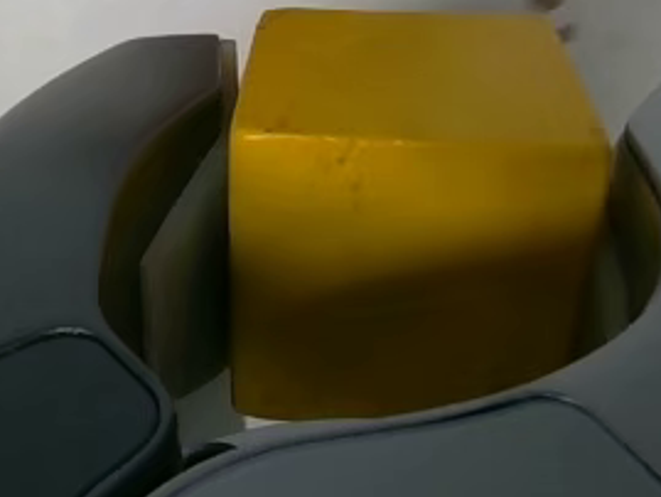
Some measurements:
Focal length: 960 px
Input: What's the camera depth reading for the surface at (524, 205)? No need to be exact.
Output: Approx. 10 centimeters
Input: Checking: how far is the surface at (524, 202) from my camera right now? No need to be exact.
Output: Approx. 10 centimeters
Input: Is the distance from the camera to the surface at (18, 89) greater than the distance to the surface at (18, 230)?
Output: Yes
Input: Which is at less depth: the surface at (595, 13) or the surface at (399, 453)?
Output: The surface at (399, 453)
